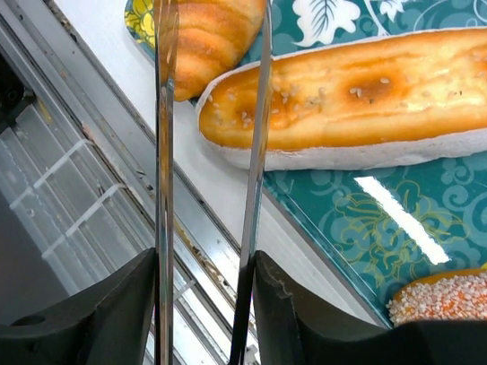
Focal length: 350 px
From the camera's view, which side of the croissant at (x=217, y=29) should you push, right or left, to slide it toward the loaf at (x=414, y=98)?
Left
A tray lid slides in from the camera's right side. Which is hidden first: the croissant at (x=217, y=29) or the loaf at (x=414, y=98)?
The loaf
